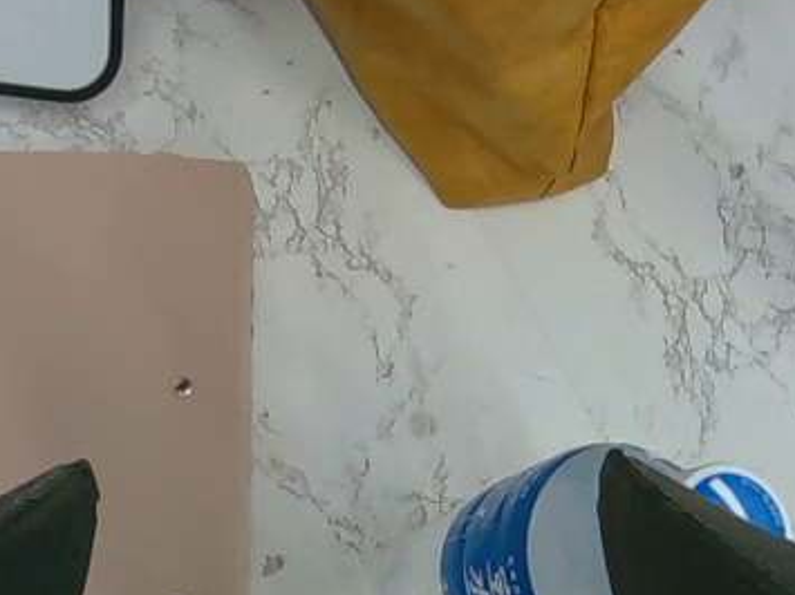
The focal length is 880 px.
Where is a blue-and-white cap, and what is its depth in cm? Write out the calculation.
Position in the image: (731, 486)
Endpoints: (699, 469), (789, 519)
Size in pixels = sqrt((789 - 699)^2 + (519 - 469)^2) = 103 px
Real size ≈ 2.2 cm
Depth = focal length * real size / size in pixels = 880 * 2.2 / 103 = 18.8 cm
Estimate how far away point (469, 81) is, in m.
0.379
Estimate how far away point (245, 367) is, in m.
0.370
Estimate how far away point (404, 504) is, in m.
0.388
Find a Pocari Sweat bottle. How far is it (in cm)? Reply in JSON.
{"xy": [498, 587], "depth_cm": 23.8}
